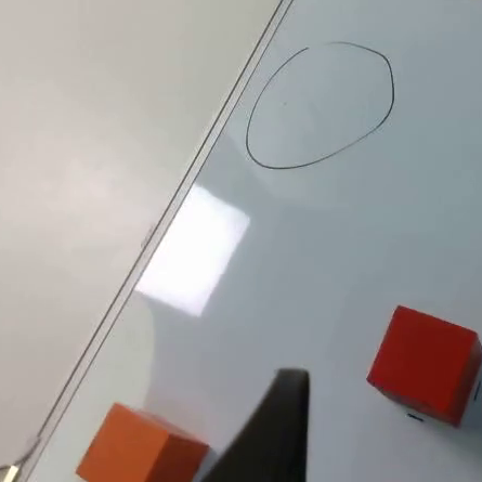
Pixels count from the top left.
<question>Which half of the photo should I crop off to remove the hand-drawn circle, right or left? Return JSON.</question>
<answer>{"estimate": "right"}</answer>
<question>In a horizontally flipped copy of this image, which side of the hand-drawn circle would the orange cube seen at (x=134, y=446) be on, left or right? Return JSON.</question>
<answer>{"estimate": "right"}</answer>
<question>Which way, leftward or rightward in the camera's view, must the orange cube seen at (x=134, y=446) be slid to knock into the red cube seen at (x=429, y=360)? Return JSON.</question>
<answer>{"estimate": "rightward"}</answer>
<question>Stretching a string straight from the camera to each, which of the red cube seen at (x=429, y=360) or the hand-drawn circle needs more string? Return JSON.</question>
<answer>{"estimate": "the hand-drawn circle"}</answer>
